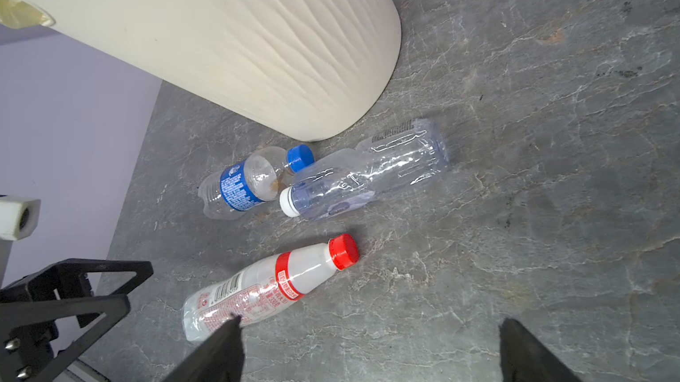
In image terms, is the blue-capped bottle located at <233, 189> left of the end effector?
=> Yes
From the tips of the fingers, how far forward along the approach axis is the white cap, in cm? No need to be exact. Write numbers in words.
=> Twenty-one centimetres
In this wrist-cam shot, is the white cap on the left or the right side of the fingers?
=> Left
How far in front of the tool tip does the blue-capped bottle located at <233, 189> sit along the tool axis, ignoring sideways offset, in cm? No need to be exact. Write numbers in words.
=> Twenty-five centimetres
